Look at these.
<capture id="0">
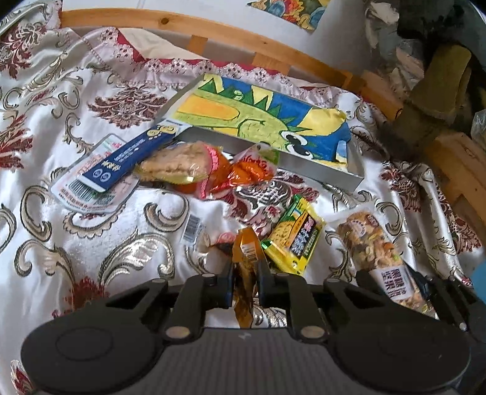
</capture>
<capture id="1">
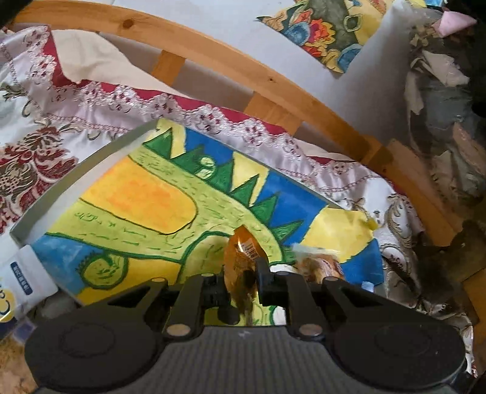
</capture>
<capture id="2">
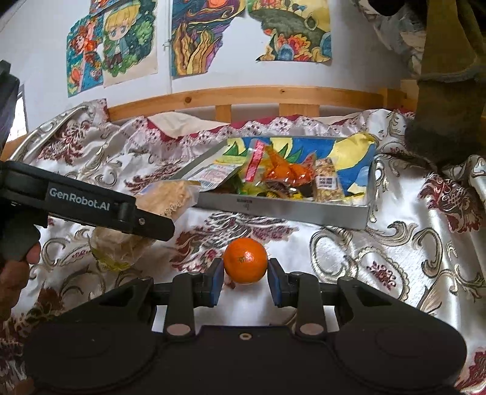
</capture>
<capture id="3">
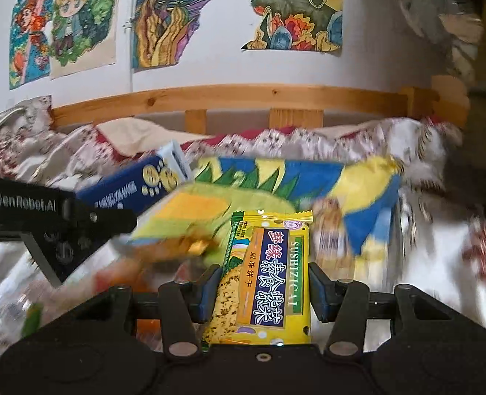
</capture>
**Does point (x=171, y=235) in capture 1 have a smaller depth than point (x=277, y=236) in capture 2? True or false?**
true

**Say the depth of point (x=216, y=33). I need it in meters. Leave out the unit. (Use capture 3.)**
0.571

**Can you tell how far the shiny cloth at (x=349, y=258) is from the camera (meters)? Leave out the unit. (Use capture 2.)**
0.195

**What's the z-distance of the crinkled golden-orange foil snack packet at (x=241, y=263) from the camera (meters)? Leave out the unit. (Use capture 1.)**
0.136

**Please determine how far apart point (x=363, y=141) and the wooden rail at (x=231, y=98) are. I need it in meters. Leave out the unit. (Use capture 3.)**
0.289

